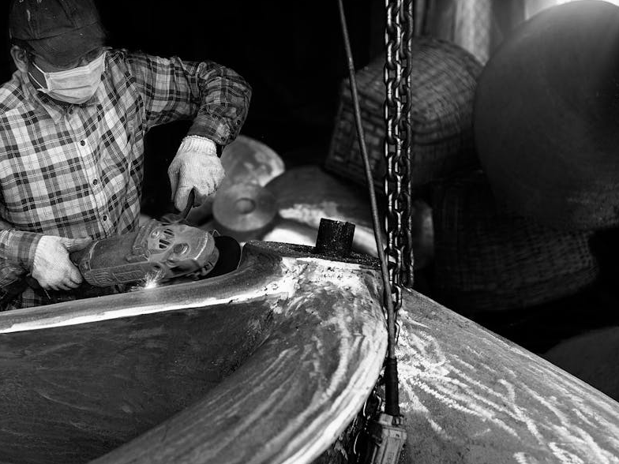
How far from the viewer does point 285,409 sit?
4.24ft

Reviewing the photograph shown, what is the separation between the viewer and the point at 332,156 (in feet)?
13.5

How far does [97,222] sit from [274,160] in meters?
2.50

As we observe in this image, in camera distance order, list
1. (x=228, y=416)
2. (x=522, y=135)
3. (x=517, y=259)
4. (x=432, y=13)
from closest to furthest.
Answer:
(x=228, y=416) → (x=522, y=135) → (x=517, y=259) → (x=432, y=13)

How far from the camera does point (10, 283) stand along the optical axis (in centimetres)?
202

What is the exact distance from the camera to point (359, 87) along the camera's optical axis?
12.9 feet

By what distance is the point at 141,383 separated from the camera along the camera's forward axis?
1724 mm

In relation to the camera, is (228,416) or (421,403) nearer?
(228,416)

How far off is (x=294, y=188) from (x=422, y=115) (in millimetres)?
775

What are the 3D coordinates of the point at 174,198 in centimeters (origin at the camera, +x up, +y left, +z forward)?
(9, 35, 206)

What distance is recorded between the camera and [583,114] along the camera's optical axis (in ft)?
10.3

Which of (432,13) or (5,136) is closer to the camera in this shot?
(5,136)

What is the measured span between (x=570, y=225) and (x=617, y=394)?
28.7 inches

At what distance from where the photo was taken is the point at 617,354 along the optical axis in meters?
3.13

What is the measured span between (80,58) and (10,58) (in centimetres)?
24

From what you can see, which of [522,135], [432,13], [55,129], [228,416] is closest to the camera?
[228,416]

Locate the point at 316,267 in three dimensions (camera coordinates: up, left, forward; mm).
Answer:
(-72, -14, 1657)

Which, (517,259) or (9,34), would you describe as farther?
(517,259)

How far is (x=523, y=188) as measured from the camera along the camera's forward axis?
3.43m

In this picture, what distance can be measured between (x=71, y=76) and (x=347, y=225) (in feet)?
2.51

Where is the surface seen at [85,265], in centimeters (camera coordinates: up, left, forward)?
(-8, 54, 194)

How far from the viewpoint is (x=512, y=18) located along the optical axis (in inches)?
217

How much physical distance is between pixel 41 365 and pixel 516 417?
39.1 inches
